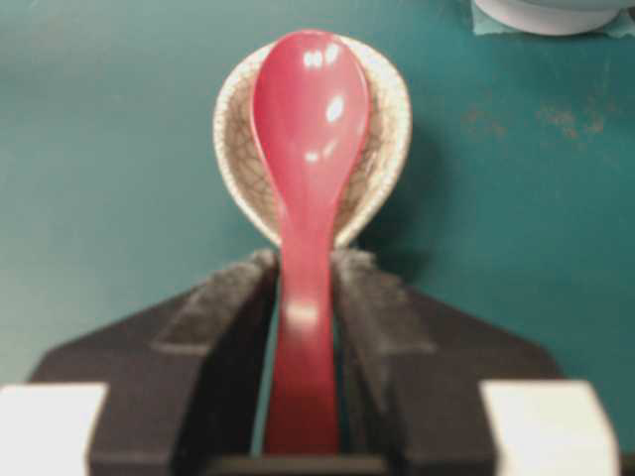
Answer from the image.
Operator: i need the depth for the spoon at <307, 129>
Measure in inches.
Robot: 8.1
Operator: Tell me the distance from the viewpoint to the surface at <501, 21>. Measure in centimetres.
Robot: 27.0
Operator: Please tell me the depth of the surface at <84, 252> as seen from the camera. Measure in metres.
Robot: 0.220
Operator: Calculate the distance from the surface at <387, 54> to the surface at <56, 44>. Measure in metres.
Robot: 0.145
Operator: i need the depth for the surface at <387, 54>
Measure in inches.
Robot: 10.6
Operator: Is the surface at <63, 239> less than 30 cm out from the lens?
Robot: Yes
